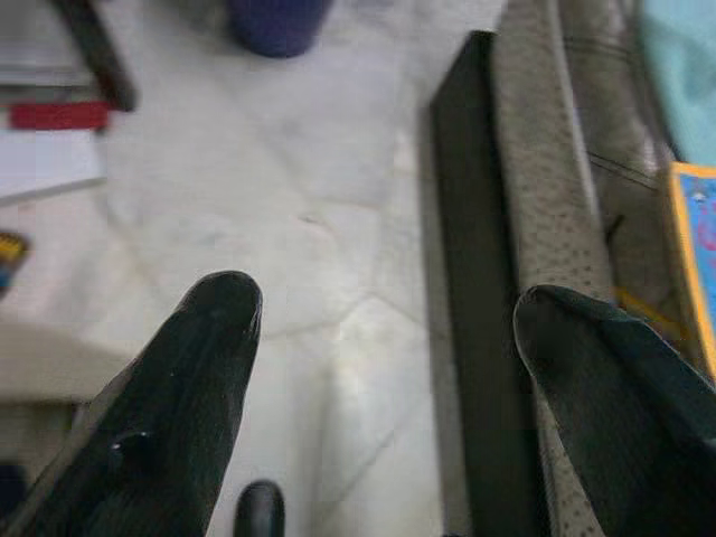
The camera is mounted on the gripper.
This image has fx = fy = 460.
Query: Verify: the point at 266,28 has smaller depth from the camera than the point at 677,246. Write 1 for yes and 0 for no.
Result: 0
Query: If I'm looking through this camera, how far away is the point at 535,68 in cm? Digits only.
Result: 57.0
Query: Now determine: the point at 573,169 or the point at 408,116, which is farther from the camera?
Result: point at 408,116
